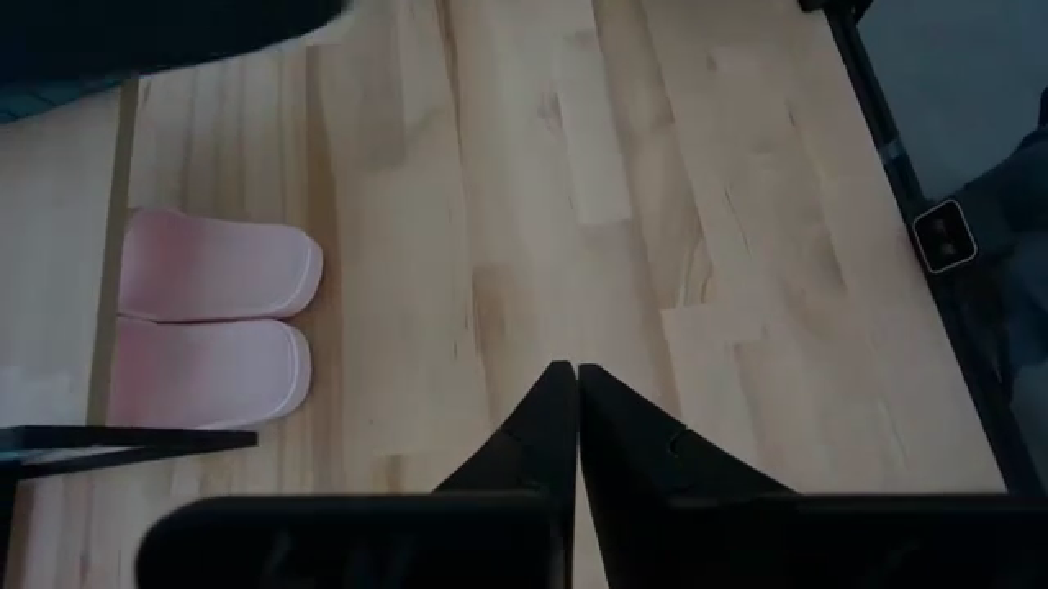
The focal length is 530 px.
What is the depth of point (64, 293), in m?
0.297
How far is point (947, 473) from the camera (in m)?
0.353
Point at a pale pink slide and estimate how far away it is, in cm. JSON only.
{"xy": [208, 270], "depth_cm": 42.7}
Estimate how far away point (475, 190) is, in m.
0.451
